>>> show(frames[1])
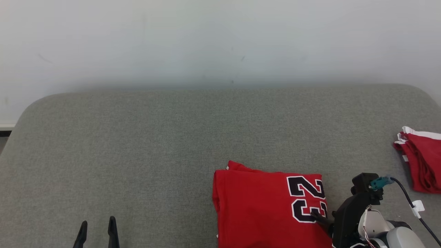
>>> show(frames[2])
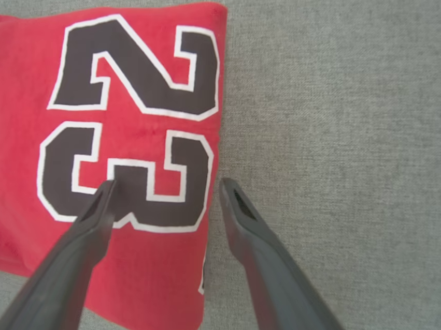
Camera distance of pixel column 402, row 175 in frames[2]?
13.1 centimetres
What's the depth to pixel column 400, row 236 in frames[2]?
13.0 centimetres
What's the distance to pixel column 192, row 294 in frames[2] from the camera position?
11.7 centimetres
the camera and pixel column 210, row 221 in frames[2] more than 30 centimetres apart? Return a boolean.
false
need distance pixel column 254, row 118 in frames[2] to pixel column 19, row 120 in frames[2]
12.0 centimetres
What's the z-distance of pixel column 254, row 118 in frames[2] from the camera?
13.9 centimetres
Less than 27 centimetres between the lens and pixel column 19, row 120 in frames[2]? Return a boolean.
true
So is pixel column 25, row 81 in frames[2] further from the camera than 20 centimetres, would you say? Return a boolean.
false
